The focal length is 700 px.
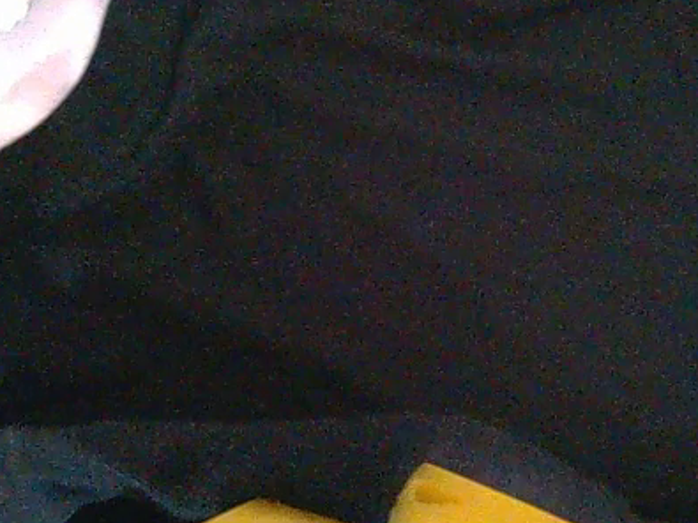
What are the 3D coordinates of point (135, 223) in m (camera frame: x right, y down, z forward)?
(-0.076, -0.014, 0.250)

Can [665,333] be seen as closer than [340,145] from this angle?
No

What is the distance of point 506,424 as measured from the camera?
0.318 m

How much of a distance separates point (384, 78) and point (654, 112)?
6.64 inches

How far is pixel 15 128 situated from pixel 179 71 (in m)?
0.060

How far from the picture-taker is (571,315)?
0.342m

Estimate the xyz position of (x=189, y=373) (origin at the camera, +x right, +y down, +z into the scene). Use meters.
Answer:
(-0.057, 0.040, 0.254)

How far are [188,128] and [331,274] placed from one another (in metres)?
0.079

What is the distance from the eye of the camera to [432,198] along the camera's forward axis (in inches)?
12.13

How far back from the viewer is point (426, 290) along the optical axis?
302 mm

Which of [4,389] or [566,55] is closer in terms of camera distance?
[4,389]

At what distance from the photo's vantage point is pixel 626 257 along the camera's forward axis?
36.0 centimetres

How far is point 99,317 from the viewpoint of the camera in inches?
9.50

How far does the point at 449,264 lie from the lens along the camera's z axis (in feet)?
1.014

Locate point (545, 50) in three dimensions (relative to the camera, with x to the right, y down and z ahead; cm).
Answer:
(9.8, -10.6, 34.1)

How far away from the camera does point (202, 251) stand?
25.9cm

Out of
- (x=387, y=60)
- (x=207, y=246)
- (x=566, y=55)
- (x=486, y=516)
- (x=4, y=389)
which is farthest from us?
(x=566, y=55)

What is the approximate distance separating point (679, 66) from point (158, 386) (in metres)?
0.328

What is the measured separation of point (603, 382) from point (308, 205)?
181 millimetres

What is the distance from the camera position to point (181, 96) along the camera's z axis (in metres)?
0.255

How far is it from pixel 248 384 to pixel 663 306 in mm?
236

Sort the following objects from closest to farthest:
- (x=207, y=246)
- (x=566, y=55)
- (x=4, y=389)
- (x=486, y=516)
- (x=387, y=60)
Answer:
(x=486, y=516), (x=4, y=389), (x=207, y=246), (x=387, y=60), (x=566, y=55)

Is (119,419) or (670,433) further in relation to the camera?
(670,433)
